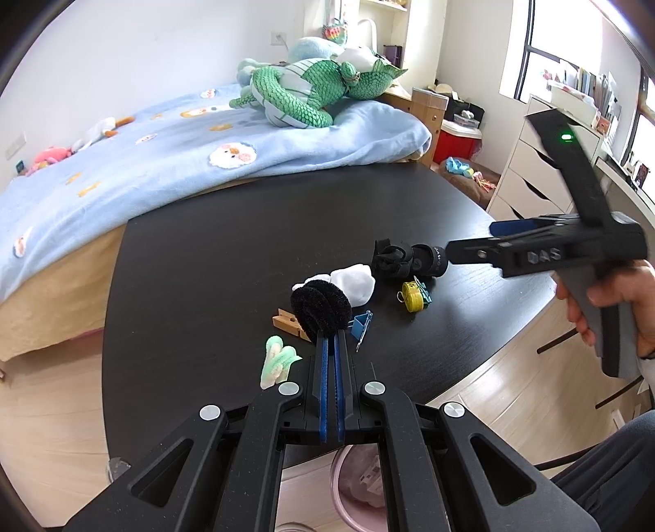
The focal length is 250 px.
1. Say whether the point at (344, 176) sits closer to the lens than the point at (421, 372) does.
no
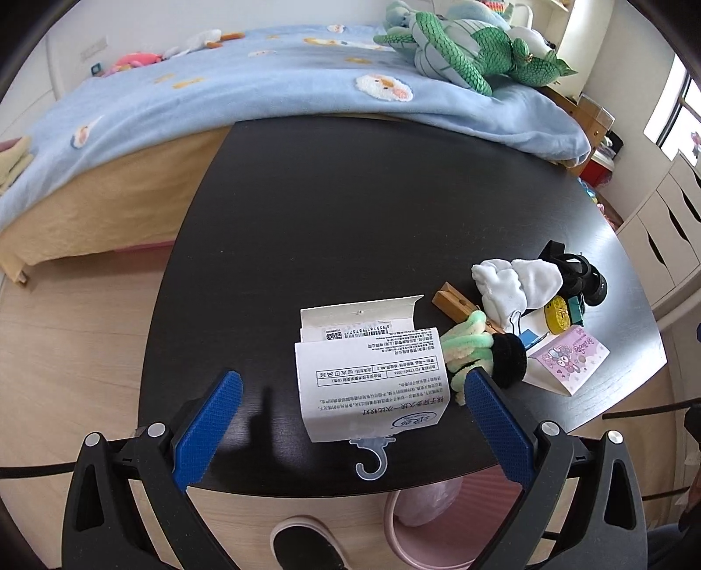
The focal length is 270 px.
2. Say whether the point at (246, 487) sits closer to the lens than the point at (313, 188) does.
yes
